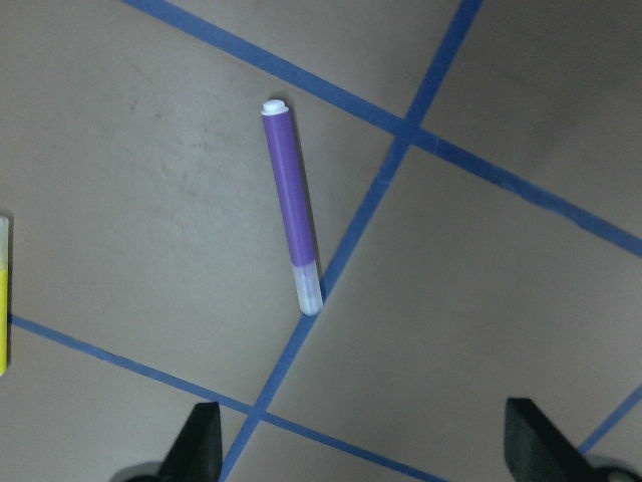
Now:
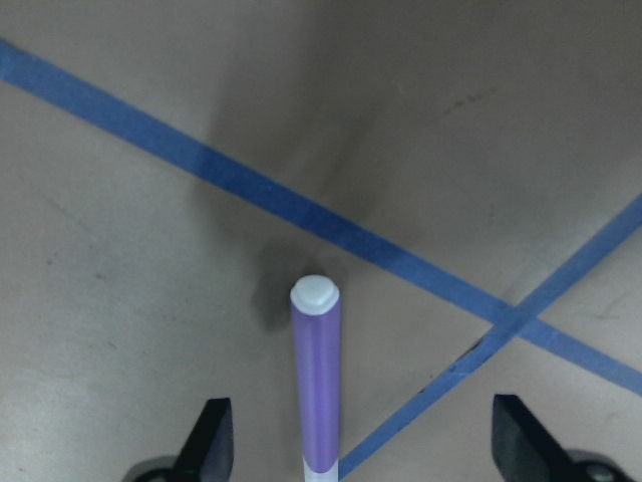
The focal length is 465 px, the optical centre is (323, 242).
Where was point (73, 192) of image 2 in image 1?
[145, 61]
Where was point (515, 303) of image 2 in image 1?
[404, 117]
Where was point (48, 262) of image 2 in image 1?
[132, 110]
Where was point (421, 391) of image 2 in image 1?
[363, 201]
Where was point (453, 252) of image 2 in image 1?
[354, 80]
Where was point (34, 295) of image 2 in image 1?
[124, 135]
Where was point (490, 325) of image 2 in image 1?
[393, 138]
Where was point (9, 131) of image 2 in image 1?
[115, 27]
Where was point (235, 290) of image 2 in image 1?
[233, 122]
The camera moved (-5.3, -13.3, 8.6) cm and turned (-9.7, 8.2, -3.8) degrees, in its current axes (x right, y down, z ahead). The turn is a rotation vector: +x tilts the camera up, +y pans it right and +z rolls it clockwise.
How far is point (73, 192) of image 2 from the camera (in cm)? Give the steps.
Same point in image 1: (145, 61)
Lens distortion: small
Without the rotation = (145, 61) rotated by (9.7, -8.2, 3.8) degrees = (60, -71)
Disparity in y = -71 - 192 = -263 px
Pixels from centre = -71 - 242 = -313 px
Depth = (focal length × move down - pixels from centre × move ahead) / disparity = (465 × (-13.3) - (-313) × 8.6) / (-263) = (-6184.5 - (-2691.8)) / (-263) = -3492.7 / (-263) = 13.3 cm
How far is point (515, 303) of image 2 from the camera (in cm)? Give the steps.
Same point in image 1: (404, 117)
Lens distortion: small
Without the rotation = (404, 117) rotated by (9.7, -8.2, 3.8) degrees = (351, 34)
Disparity in y = 34 - 303 = -269 px
Pixels from centre = 34 - 242 = -208 px
Depth = (focal length × move down - pixels from centre × move ahead) / disparity = (465 × (-13.3) - (-208) × 8.6) / (-269) = (-6184.5 - (-1788.8)) / (-269) = -4395.7 / (-269) = 16.3 cm
